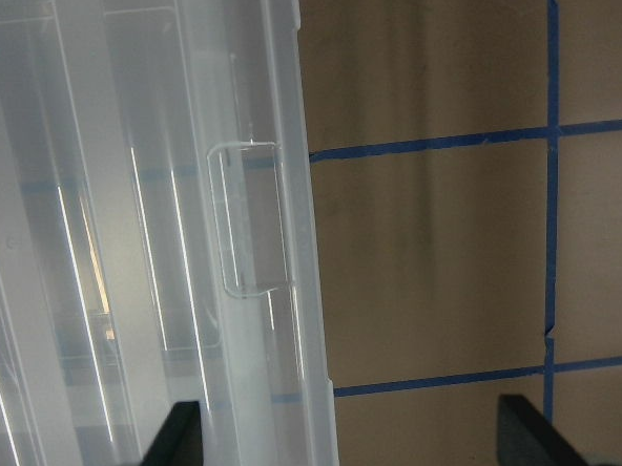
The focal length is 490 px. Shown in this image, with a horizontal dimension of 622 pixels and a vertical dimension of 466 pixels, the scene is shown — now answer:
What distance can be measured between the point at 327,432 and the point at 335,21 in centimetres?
32.5

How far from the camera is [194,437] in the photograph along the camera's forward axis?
137 mm

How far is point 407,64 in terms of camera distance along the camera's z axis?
42.3 centimetres

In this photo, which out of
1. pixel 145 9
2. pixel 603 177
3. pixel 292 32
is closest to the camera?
pixel 292 32

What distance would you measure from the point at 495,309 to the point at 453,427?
13.7 centimetres

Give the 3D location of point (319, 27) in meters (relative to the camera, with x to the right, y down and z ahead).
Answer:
(0.008, -0.176, 0.414)

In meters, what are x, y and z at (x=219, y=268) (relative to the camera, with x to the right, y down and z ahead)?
(-0.070, 0.027, 0.371)

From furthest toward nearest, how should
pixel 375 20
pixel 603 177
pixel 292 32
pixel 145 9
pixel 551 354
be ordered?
pixel 551 354 → pixel 603 177 → pixel 375 20 → pixel 145 9 → pixel 292 32

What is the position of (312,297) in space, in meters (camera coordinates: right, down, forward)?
(0.001, 0.037, 0.281)

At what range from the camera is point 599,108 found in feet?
1.43

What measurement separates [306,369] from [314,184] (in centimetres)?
19.6

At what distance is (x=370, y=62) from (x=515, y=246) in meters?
0.22

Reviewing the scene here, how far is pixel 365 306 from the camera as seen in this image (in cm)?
47.5

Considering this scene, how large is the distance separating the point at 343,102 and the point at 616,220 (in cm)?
28.6

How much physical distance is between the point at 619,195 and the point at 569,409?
0.754ft

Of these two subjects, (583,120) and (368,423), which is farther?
(368,423)

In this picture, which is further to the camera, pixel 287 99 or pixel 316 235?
pixel 316 235

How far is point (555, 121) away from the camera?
43.8 centimetres

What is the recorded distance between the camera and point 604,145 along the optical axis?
1.458 feet

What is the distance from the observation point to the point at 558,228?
0.46 m

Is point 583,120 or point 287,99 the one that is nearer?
point 287,99

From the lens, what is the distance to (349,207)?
45.1 cm

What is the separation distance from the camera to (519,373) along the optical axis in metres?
0.50
